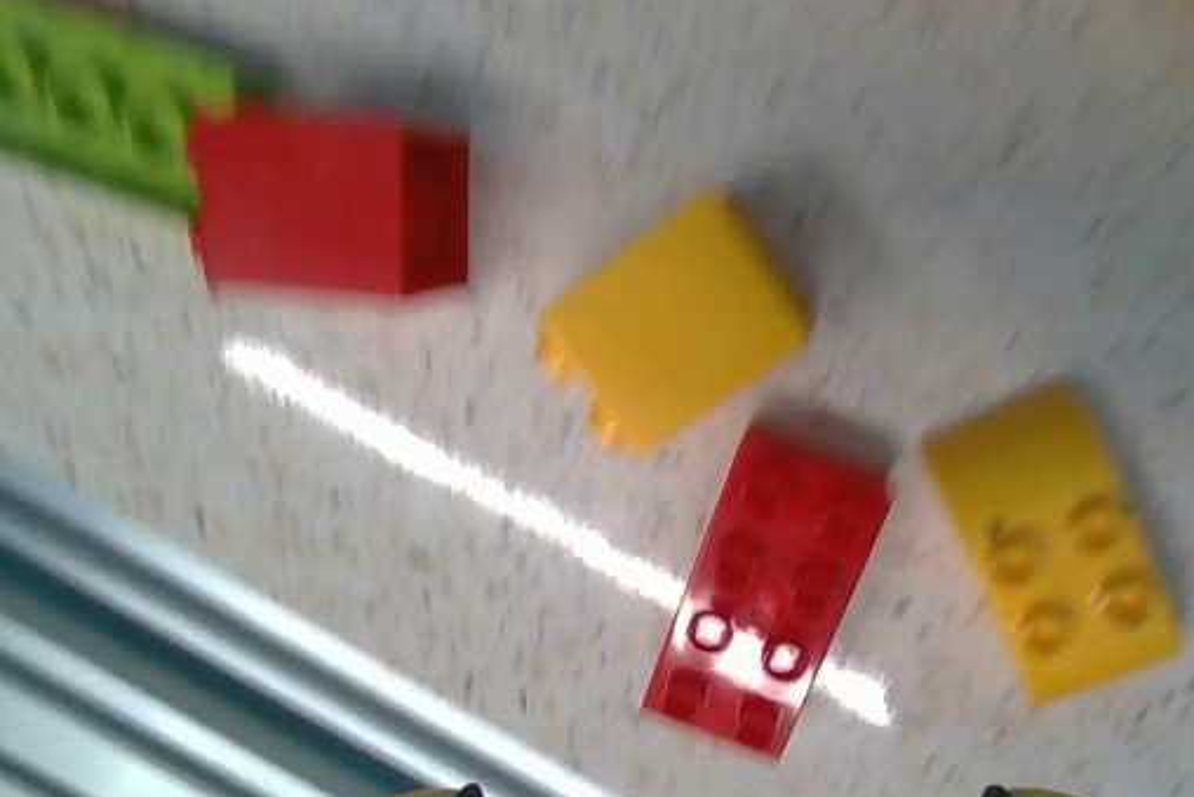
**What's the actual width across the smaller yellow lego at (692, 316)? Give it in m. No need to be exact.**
0.04 meters

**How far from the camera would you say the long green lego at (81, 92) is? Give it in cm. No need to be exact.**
18 centimeters

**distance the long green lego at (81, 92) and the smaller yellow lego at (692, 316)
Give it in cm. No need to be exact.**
13 centimeters

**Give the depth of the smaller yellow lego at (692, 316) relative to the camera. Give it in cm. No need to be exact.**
16 centimeters

